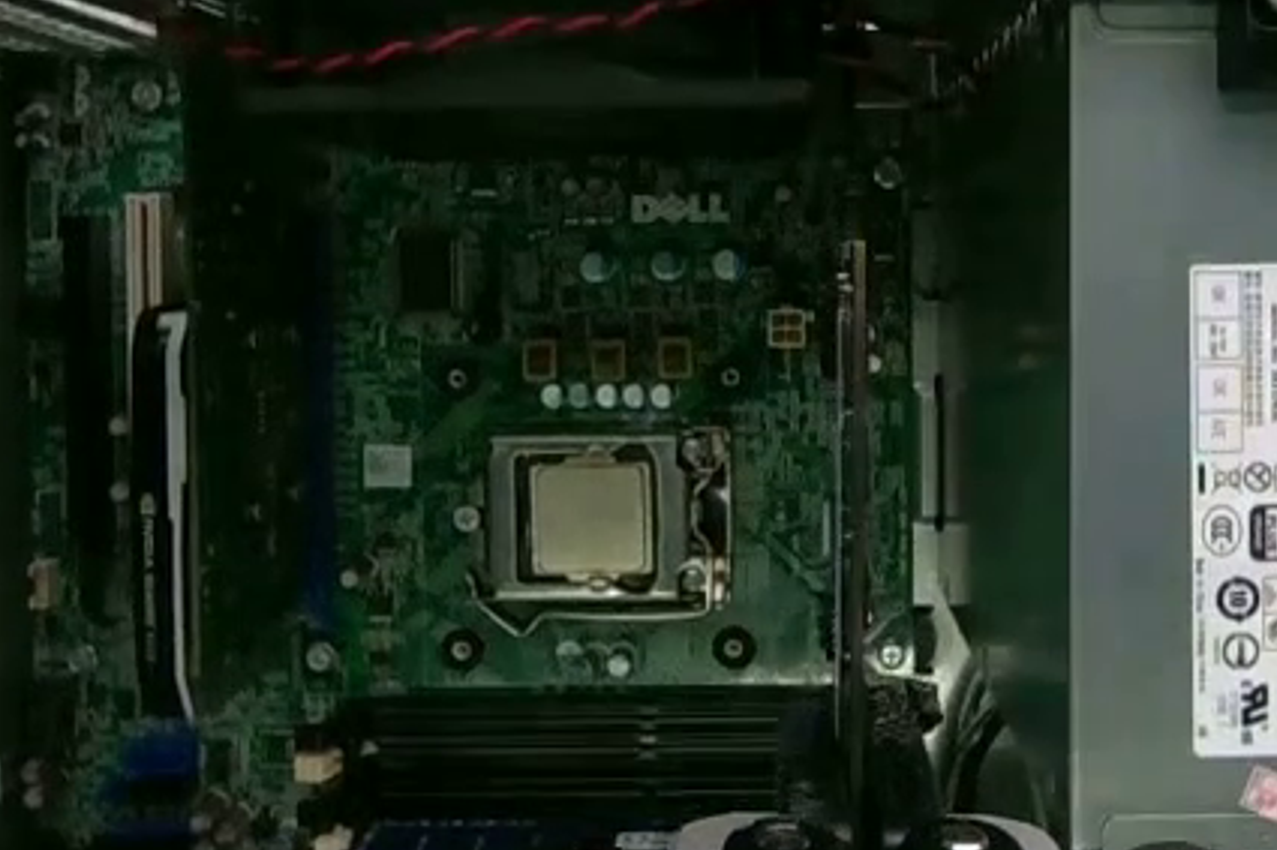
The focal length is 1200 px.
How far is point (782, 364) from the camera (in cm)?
32.8
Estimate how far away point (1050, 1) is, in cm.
19.6
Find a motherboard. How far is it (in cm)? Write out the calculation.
Location: (455, 449)
Opposite edges: (33, 500), (913, 496)
Apparent size = √((913 − 33)² + (500 − 496)²) = 880 px
Real size ≈ 24.4 cm
Depth = focal length × real size / apparent size = 1200 × 24.4 / 880 = 33.3 cm
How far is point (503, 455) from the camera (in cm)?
32.3
